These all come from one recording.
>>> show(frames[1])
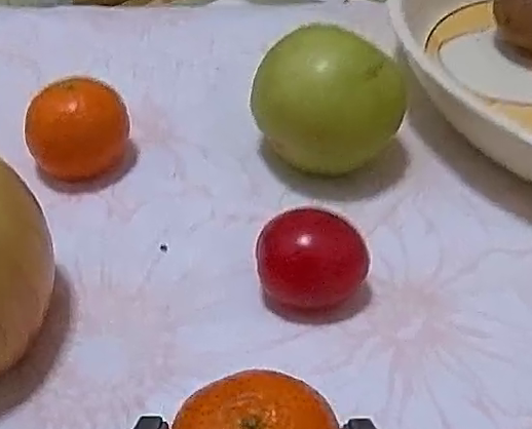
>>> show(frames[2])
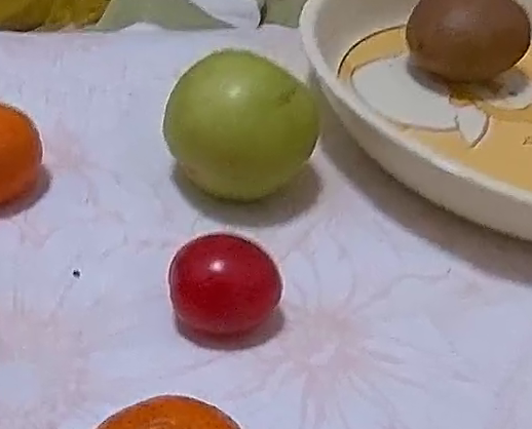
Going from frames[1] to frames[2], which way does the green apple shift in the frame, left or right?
Left.
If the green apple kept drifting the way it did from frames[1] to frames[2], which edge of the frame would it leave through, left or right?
Left.
